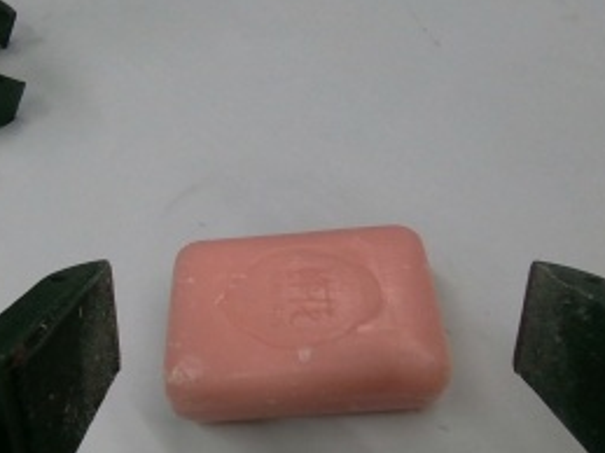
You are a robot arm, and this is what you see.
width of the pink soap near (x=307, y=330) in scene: 5 centimetres
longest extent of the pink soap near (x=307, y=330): 7 centimetres
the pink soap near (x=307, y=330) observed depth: 14 centimetres
